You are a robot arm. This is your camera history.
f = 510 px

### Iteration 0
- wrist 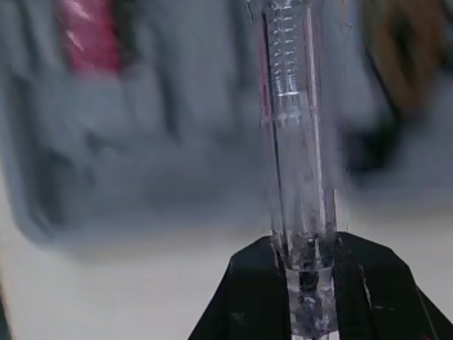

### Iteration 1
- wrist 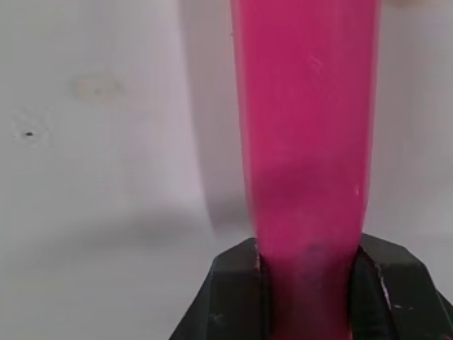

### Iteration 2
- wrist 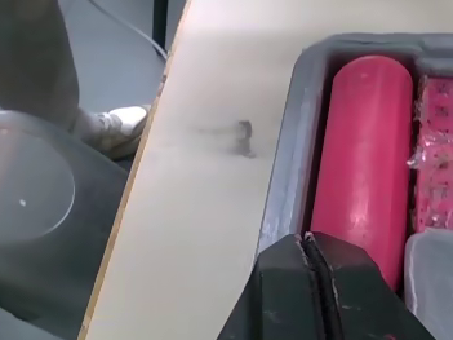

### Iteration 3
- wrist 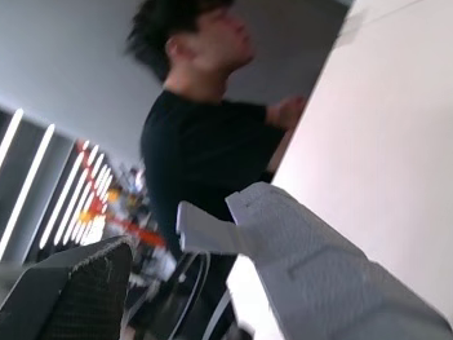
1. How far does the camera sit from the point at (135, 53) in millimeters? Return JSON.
{"result_mm": 999}
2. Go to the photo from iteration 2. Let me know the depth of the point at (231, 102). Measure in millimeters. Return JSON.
{"result_mm": 155}
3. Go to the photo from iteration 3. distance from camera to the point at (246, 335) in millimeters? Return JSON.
{"result_mm": 301}
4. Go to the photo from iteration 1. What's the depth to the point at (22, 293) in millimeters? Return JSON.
{"result_mm": 111}
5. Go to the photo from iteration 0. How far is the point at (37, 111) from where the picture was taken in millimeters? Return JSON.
{"result_mm": 216}
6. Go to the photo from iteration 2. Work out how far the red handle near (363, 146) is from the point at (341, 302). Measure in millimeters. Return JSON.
{"result_mm": 57}
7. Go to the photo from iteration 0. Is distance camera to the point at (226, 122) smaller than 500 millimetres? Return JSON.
{"result": true}
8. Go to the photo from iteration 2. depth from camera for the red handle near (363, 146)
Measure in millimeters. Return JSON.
{"result_mm": 116}
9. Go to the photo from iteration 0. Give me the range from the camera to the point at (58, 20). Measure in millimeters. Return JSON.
{"result_mm": 209}
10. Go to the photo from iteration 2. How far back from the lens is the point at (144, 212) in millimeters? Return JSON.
{"result_mm": 140}
